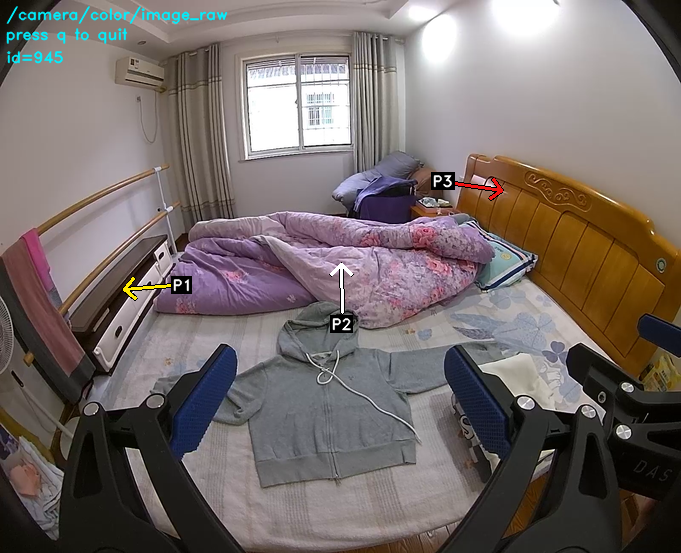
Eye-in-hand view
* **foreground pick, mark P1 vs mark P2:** Mark P2
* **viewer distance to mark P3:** 4.6 feet
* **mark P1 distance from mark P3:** 9.3 feet
